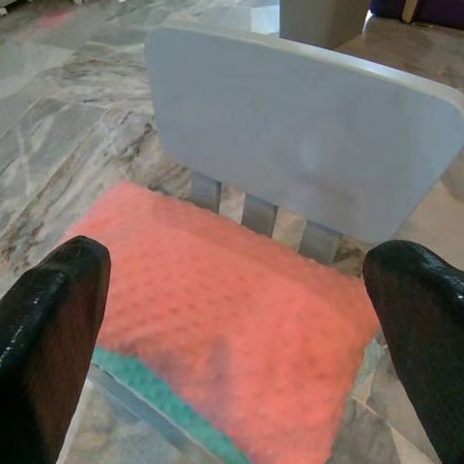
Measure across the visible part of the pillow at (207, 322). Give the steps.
Physical size: about 25.0 cm
Edge pixels: (165, 417), (249, 231)
Apparent size = sqrt((249 - 165)^2 + (417 - 231)^2) = 204 px
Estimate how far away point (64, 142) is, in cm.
137.0
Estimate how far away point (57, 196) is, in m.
1.216
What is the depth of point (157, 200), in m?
0.562
